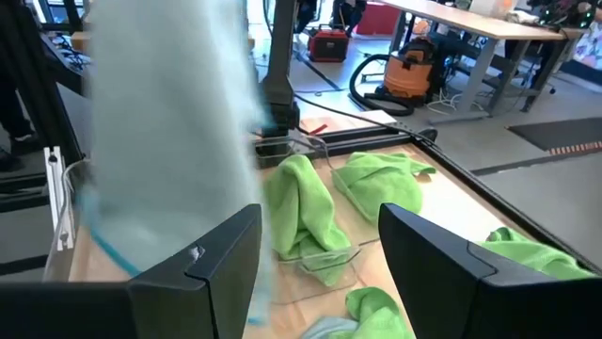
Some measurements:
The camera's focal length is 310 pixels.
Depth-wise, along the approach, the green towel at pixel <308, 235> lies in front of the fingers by 29.1 centimetres.
